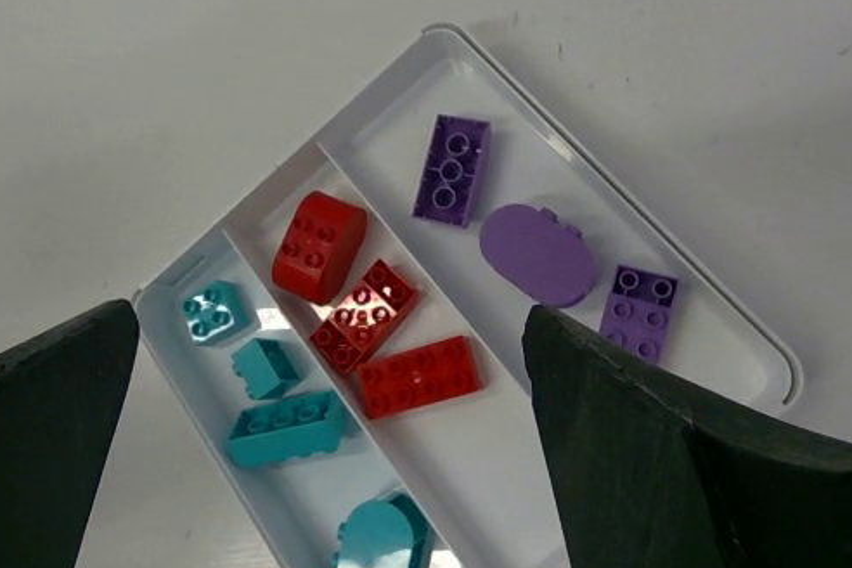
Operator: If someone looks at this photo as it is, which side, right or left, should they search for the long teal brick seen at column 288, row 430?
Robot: Left.
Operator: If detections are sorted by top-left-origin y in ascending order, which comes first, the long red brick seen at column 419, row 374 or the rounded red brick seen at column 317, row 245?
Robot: The rounded red brick.
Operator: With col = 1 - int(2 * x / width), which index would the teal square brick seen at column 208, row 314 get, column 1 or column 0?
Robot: Column 1.
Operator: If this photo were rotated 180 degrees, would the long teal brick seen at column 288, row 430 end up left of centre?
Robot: No.
